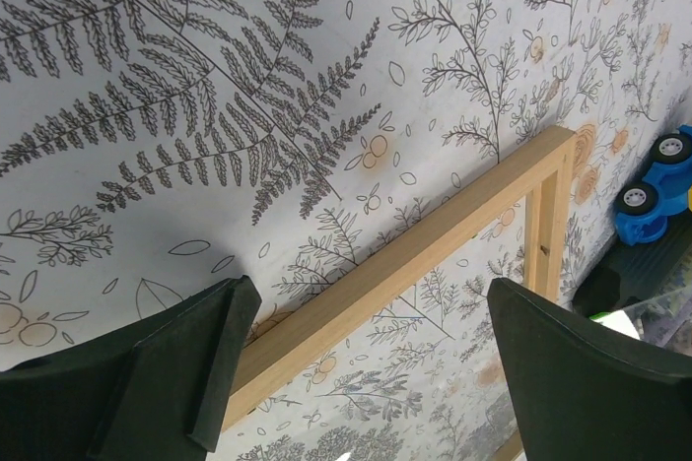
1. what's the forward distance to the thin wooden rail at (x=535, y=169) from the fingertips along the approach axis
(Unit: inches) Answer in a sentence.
Counting only the direction the gripper points, the thin wooden rail at (x=535, y=169) is ahead of the jaw tips by 3.2 inches.
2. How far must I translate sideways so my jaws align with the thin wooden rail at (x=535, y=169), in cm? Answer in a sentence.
The horizontal offset in the image from the tool tip to the thin wooden rail at (x=535, y=169) is 8.5 centimeters to the right.
